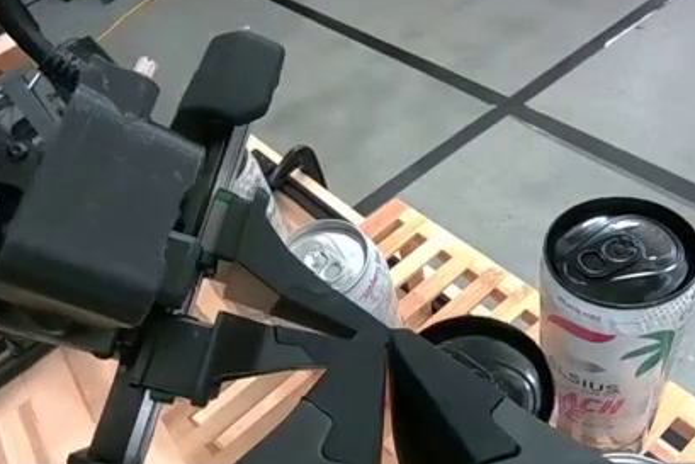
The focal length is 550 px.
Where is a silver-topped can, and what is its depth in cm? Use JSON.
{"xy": [339, 252], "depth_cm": 28.4}
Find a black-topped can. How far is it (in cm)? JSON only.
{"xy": [622, 257], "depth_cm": 20.4}
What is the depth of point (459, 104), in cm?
213.1
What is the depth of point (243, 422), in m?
0.373
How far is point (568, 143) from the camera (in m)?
1.856
